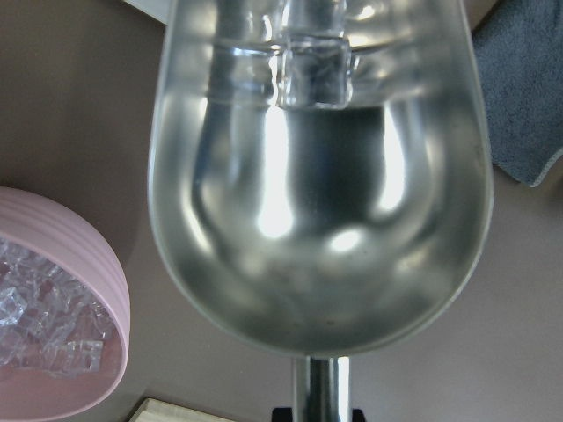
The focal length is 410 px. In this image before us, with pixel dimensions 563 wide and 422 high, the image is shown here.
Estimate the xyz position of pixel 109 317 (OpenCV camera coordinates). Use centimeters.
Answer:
(-14.1, 8.8, 33.0)

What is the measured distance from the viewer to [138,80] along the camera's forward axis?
0.907 ft

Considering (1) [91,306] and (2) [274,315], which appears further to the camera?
(1) [91,306]

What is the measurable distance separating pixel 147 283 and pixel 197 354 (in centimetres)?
10.8

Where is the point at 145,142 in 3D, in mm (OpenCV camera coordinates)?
(-101, -49, 300)

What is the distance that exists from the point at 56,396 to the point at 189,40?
12.20 inches

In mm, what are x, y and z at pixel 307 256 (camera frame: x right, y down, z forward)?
(8, 16, 136)

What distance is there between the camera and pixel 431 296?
0.402 feet

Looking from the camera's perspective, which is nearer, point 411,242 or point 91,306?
point 411,242

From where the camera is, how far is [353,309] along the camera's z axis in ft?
0.380

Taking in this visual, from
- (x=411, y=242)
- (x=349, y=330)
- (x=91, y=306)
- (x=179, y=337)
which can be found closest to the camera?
(x=349, y=330)

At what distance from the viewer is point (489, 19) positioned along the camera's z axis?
262 millimetres

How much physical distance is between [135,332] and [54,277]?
12.6 cm

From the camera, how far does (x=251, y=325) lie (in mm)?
114

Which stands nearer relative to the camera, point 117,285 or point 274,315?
point 274,315

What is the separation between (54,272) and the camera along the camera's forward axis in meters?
0.308

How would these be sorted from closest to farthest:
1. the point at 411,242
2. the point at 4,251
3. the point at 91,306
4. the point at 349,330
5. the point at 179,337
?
1. the point at 349,330
2. the point at 411,242
3. the point at 4,251
4. the point at 91,306
5. the point at 179,337

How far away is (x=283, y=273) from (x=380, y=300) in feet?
0.101

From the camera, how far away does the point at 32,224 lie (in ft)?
0.805

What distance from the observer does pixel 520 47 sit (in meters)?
0.267

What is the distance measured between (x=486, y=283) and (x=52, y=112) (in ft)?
1.318

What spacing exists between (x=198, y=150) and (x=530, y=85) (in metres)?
0.253

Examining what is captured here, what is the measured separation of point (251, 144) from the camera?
0.531 feet
